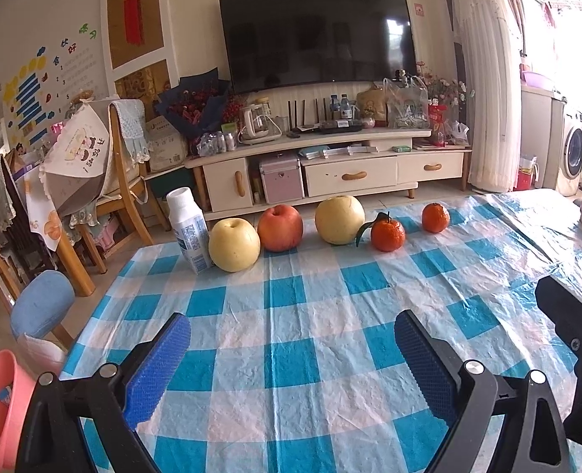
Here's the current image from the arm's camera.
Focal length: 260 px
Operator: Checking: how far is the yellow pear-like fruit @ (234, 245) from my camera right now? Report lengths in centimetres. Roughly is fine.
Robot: about 36 cm
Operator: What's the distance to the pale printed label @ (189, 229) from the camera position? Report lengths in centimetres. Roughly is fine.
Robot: about 37 cm
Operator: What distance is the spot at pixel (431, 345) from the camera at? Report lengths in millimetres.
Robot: about 77 mm
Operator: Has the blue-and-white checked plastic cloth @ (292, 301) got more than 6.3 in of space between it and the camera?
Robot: yes
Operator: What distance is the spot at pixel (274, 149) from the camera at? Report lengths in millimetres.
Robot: about 1333 mm
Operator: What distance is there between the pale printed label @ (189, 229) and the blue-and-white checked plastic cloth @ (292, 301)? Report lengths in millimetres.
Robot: about 185 mm
